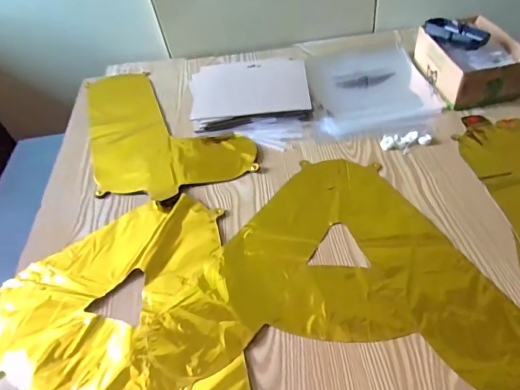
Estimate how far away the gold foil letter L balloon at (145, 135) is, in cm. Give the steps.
Endpoints: (90, 147), (257, 147)
Physical size ≈ 29.8 cm
Size in the image = 257 - 90 = 167 px
Focal length ≈ 380 px
Depth = focal length * physical size / size in the image = 380 * 29.8 / 167 = 67.8 cm
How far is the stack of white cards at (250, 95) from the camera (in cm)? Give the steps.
Endpoints: (192, 101), (307, 81)
Physical size ≈ 20.7 cm
Size in the image = sqrt((307 - 192)^2 + (101 - 81)^2) = 117 px
Depth = focal length * physical size / size in the image = 380 * 20.7 / 117 = 67.2 cm
